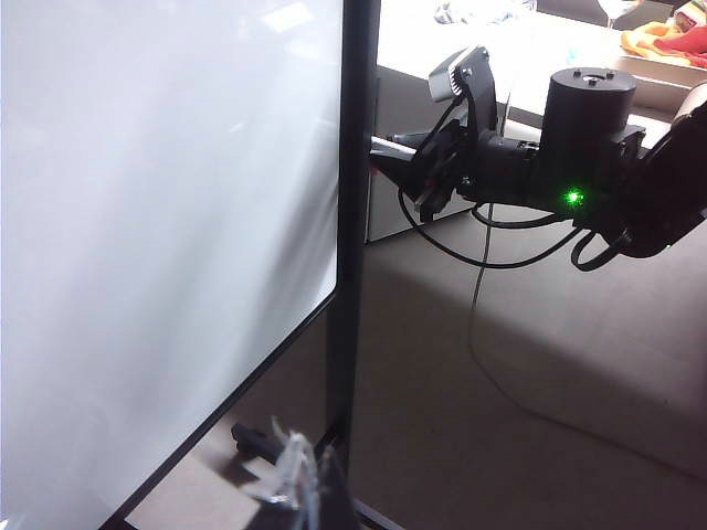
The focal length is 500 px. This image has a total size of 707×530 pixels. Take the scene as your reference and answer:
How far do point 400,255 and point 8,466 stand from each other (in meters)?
1.513

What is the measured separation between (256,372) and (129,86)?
31.8 centimetres

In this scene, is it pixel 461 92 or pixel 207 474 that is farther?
pixel 207 474

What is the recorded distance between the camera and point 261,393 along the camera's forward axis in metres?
1.315

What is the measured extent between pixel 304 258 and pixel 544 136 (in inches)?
9.88

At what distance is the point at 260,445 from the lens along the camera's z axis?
1.105m

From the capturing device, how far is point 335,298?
0.627 meters

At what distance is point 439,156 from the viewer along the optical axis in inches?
17.76

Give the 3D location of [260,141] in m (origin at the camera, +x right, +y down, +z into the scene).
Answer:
(-0.078, -0.095, 0.381)

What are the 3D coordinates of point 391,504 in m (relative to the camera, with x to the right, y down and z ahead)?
(0.063, 0.523, 1.108)

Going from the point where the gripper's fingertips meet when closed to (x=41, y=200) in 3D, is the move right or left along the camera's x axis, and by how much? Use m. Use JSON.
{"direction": "left", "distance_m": 0.151}

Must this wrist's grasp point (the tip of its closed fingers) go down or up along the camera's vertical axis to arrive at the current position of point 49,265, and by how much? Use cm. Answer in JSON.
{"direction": "up", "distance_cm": 3.8}

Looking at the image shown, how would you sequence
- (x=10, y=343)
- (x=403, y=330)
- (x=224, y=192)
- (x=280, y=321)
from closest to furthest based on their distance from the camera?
1. (x=10, y=343)
2. (x=224, y=192)
3. (x=280, y=321)
4. (x=403, y=330)

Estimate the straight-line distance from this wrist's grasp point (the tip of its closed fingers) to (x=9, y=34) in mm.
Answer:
228

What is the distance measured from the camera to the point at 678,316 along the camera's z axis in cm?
157.6

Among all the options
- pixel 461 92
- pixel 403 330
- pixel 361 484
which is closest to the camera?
pixel 461 92

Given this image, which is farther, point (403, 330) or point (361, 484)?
point (403, 330)

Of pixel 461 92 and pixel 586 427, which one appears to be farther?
pixel 586 427

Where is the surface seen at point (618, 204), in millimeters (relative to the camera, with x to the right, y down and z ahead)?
(193, -47, 381)

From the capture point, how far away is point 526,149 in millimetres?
429

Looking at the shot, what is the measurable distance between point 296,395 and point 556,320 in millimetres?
819

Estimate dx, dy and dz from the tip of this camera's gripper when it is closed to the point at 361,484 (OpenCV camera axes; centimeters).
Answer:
(0.7, 45.6, 104.4)

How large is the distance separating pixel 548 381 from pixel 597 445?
19.7 cm

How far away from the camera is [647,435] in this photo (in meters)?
1.259

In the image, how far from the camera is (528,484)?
115.2 centimetres

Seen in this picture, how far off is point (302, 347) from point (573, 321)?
2.727 ft

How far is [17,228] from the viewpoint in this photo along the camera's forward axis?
0.246m
